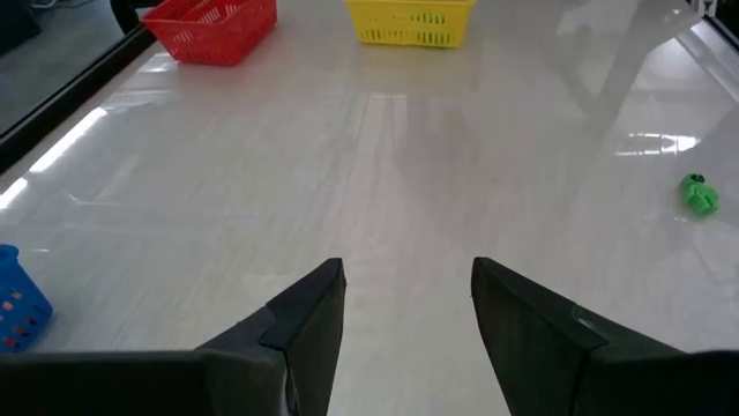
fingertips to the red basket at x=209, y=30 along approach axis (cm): 36.3
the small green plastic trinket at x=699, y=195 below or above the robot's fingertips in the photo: above
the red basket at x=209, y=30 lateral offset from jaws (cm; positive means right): -19.4
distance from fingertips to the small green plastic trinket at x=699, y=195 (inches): 10.6
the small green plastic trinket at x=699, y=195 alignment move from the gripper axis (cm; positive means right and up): (22.0, -2.4)
